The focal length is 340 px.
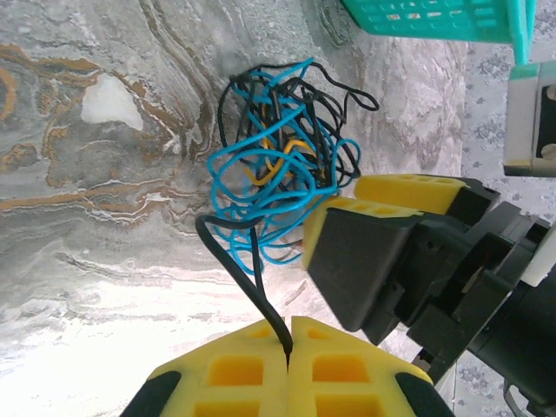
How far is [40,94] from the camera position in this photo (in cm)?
10.1

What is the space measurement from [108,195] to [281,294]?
0.116m

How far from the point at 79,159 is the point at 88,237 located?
0.026 metres

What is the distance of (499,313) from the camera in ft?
0.418

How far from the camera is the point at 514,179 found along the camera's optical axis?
59.0cm

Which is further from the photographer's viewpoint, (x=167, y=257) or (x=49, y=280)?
(x=167, y=257)

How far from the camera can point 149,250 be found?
0.133 metres

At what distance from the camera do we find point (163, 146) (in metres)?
0.135

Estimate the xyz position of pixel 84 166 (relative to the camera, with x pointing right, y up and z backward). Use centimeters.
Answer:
(-6.6, 1.4, -11.2)

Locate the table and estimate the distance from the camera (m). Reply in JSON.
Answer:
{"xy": [104, 261], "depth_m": 0.120}

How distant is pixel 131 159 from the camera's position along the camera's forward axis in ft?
0.410

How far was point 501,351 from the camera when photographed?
0.129 metres

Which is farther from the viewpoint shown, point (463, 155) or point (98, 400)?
point (463, 155)

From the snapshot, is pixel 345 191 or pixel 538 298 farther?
pixel 345 191

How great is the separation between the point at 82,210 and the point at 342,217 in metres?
0.097

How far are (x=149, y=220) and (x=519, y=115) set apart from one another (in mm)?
140

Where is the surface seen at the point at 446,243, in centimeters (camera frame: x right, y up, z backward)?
(5.8, -1.2, -12.0)

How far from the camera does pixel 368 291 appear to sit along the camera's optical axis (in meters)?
0.140
